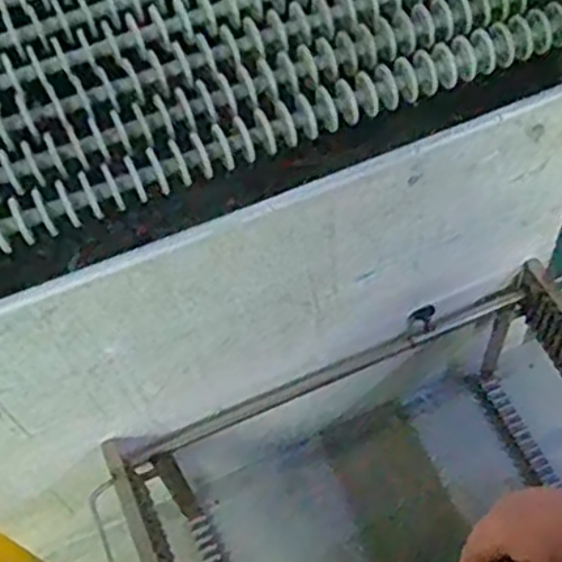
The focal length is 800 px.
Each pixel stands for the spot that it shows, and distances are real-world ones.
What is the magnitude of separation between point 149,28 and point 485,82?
0.330 meters

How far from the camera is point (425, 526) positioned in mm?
1032

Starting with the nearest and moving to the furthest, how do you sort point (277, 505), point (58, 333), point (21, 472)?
point (58, 333)
point (21, 472)
point (277, 505)

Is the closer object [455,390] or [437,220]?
[437,220]

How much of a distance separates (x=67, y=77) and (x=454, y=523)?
0.706 m

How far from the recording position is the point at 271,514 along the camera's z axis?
104.4cm

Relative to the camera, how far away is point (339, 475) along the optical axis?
3.489ft

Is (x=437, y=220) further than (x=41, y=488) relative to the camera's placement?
No

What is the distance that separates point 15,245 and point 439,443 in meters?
0.630

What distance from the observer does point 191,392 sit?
2.853 ft

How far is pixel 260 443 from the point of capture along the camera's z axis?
3.418 ft

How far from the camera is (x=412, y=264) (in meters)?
0.849

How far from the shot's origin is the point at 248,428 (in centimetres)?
103.4

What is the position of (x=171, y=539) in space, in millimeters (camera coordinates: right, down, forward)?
(-141, 336, 1016)

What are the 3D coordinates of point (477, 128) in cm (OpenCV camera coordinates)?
(17.5, -13.2, 71.7)

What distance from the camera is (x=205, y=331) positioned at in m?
0.776

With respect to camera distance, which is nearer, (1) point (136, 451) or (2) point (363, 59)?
(2) point (363, 59)

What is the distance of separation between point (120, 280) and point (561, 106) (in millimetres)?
425

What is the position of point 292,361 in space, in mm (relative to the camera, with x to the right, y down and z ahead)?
(14, 93, 907)

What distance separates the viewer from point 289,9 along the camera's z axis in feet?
2.741

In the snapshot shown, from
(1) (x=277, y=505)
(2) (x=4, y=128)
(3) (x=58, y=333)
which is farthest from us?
(1) (x=277, y=505)

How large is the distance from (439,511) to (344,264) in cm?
44.1

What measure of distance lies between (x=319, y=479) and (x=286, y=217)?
0.487m
